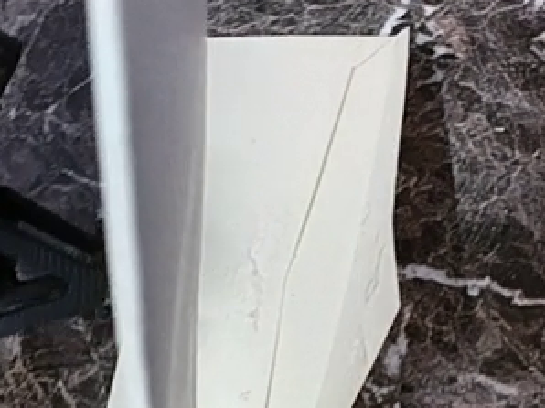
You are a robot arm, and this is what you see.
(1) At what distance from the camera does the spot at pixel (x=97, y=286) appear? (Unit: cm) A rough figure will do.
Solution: 24 cm
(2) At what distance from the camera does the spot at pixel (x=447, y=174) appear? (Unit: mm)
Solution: 238 mm
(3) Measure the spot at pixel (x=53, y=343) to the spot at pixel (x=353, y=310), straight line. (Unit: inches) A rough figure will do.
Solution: 7 in
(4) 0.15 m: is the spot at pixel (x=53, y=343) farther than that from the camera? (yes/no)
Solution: yes
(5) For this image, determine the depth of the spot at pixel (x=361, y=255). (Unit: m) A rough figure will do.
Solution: 0.25 m
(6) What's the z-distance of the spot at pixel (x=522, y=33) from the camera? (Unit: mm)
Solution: 233 mm
